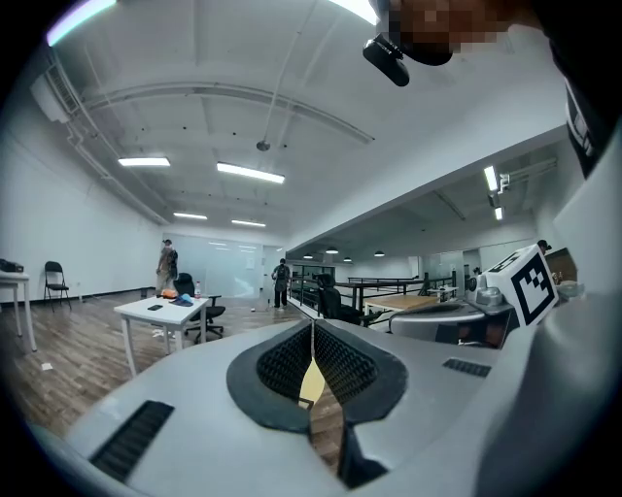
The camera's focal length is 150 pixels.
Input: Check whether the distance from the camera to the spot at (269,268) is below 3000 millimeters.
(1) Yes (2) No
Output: 2
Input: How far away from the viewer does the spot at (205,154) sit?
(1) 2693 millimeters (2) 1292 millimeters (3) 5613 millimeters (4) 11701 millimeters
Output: 1
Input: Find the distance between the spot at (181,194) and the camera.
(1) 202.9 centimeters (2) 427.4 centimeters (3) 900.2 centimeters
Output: 2
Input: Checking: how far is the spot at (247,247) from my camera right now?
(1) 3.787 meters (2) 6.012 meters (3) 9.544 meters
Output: 2
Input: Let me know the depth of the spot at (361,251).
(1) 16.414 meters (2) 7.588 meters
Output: 2
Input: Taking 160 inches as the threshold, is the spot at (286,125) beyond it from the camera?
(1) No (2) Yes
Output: 1
